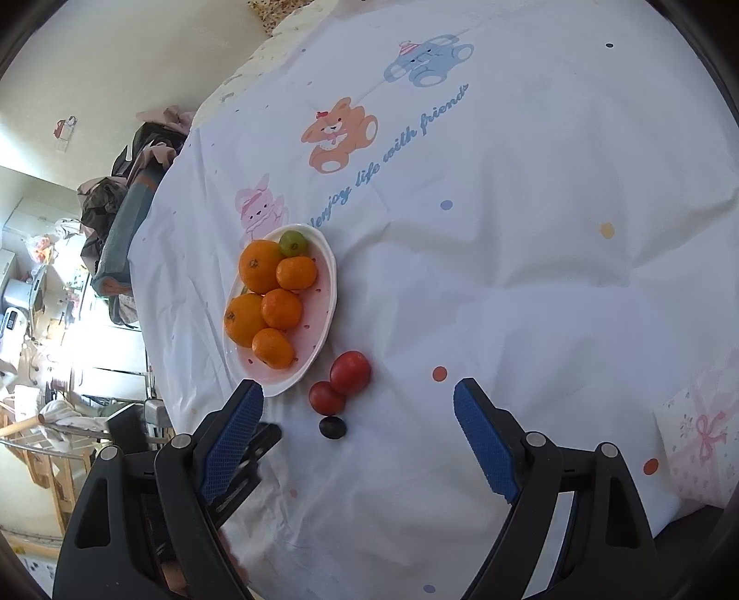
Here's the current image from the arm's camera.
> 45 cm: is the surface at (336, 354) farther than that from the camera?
No
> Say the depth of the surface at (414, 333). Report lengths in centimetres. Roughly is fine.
About 21 cm
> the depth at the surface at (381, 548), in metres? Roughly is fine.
About 0.16 m
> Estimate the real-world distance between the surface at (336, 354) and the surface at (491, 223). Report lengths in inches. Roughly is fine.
About 7 in
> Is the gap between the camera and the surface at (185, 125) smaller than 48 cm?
No
